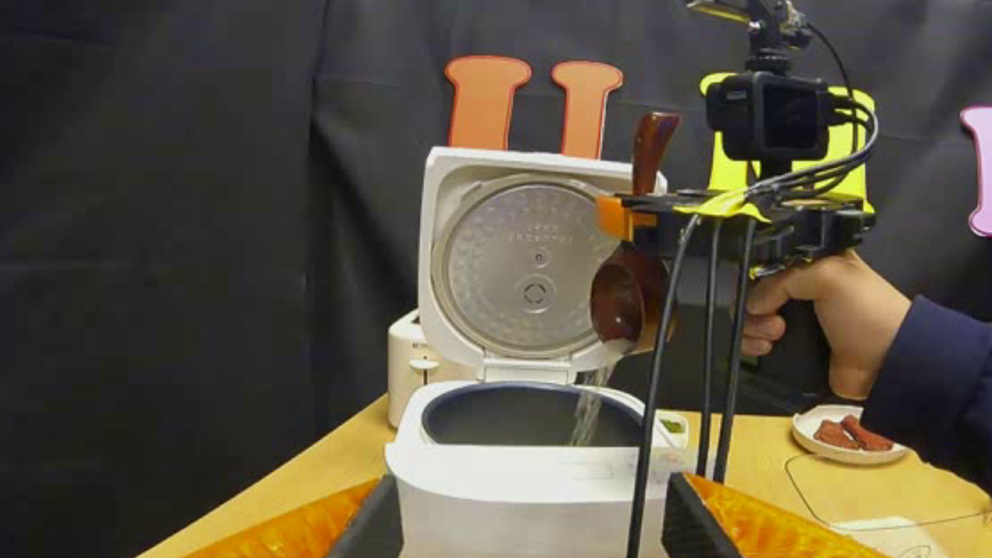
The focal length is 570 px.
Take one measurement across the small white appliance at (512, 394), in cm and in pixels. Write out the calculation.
Actual size ≈ 20.2 cm
Endpoints: (417, 384), (644, 409)
Size in the image = √((644 − 417)² + (409 − 384)²) = 228 px
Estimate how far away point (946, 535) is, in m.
0.397
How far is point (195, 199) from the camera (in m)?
0.699
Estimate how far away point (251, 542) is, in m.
0.093
